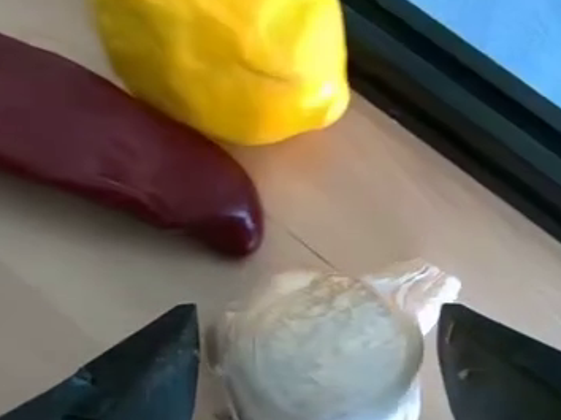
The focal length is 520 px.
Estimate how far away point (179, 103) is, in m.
0.117
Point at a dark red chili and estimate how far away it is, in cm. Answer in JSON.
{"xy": [2, 108], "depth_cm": 11.1}
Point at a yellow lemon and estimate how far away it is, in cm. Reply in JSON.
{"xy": [221, 37], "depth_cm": 10.5}
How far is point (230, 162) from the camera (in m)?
0.124
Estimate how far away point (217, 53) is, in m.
0.106
